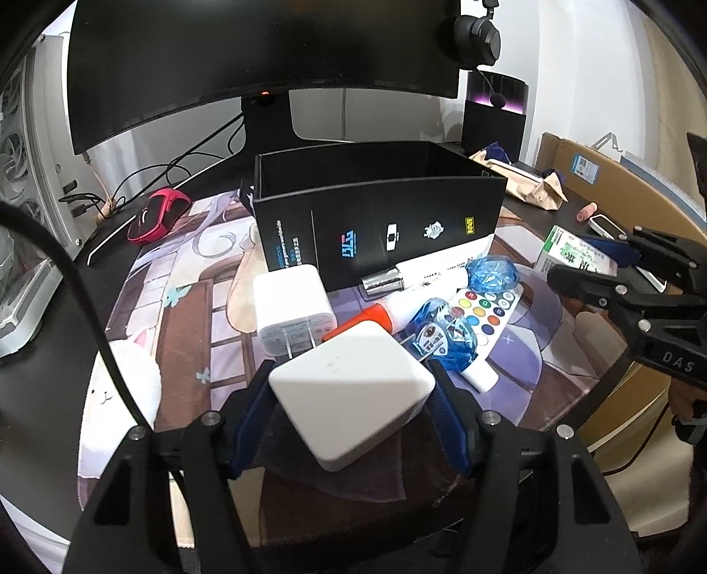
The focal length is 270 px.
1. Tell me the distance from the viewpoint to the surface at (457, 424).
About 2.9 inches
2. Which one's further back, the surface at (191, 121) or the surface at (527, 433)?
The surface at (191, 121)
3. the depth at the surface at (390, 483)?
About 3.7 inches
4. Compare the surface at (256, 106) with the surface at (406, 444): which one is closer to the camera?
The surface at (406, 444)
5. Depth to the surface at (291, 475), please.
About 3.8 inches
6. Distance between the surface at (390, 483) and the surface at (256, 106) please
About 21.1 inches
